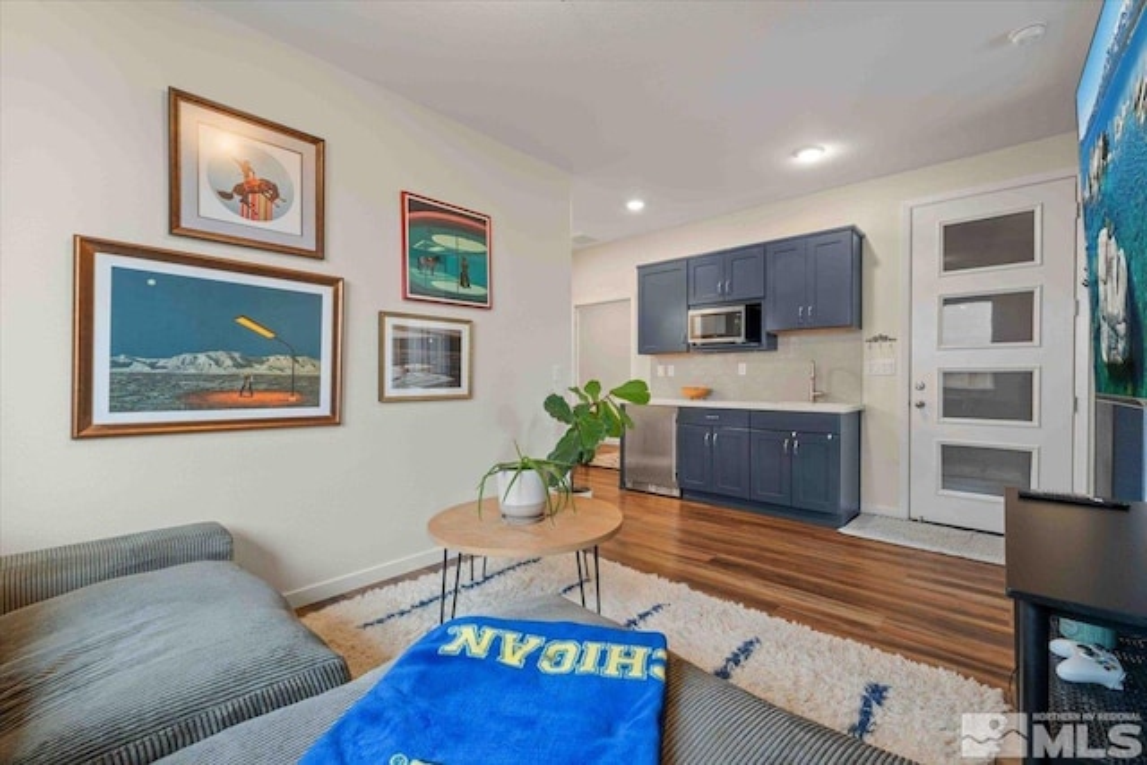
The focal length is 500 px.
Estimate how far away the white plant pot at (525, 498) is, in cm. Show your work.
Edges: (523, 469), (523, 520)
Actual size ≈ 20.6 cm
Size in pixels = 520 − 469 = 51 px
Depth = focal length × actual size ÷ size in pixels = 500 × 20.6 ÷ 51 = 202.0 cm
